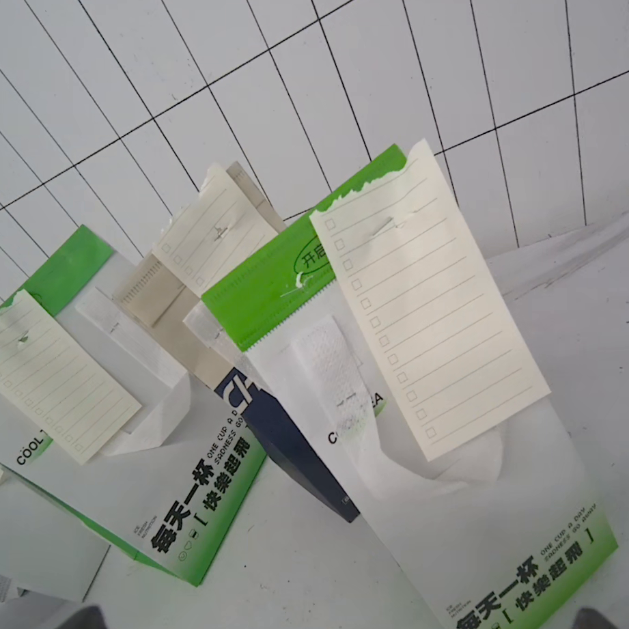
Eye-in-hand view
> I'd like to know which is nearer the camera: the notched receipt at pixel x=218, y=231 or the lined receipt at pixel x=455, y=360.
The lined receipt
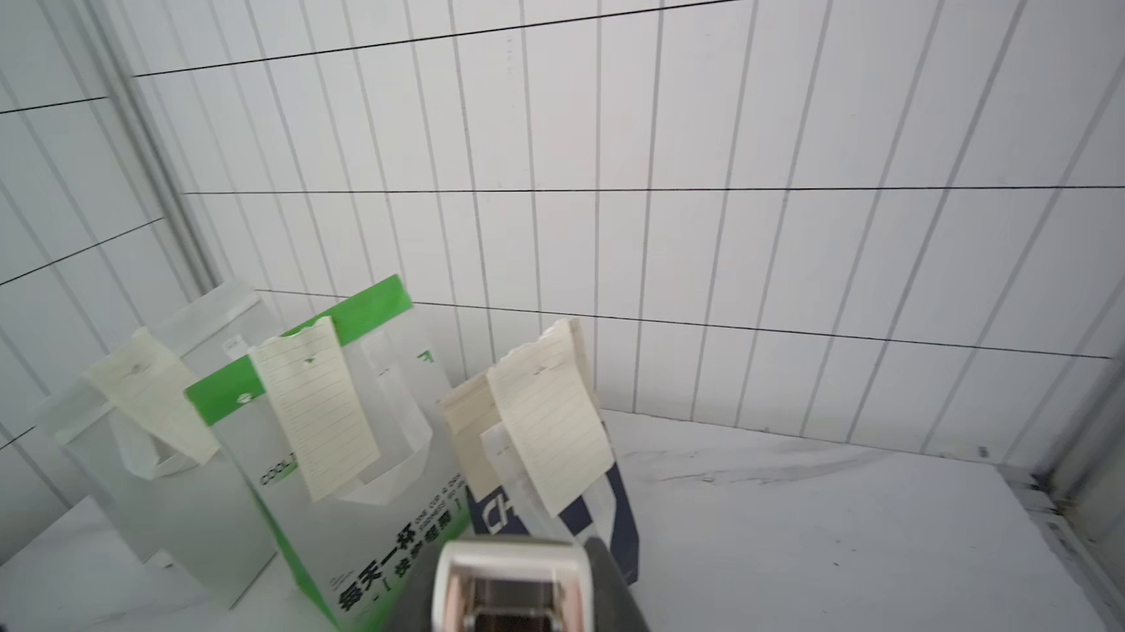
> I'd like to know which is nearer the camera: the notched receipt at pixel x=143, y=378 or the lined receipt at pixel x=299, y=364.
The lined receipt
